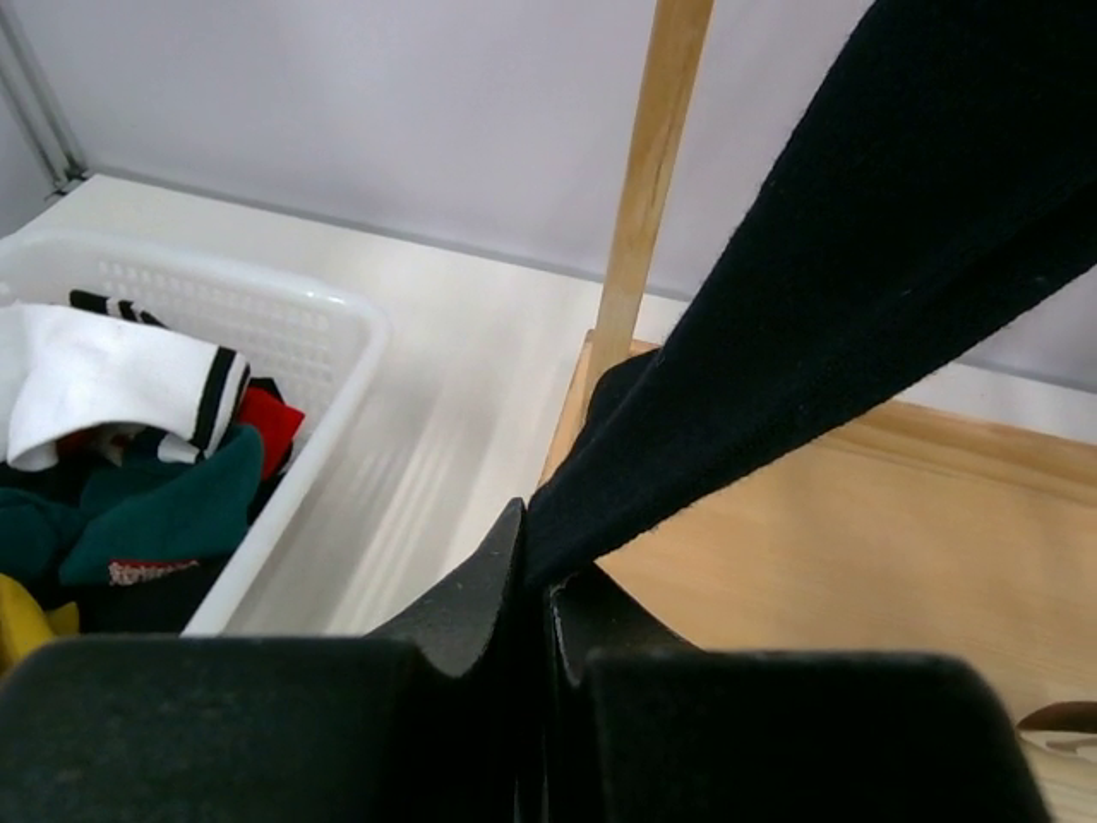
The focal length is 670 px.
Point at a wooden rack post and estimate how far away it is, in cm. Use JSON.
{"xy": [676, 55], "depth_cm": 21.0}
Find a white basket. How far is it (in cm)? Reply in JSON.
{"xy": [311, 335], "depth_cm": 42.3}
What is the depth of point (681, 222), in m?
0.579
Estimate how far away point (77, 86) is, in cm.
62.7
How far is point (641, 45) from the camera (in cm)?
48.5
